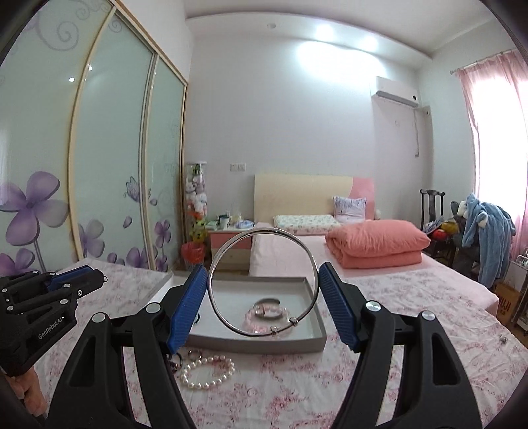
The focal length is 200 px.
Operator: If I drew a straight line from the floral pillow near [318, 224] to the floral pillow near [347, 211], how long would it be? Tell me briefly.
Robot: It's about 501 millimetres.
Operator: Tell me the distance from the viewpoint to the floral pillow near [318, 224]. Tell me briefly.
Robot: That's 1937 millimetres.
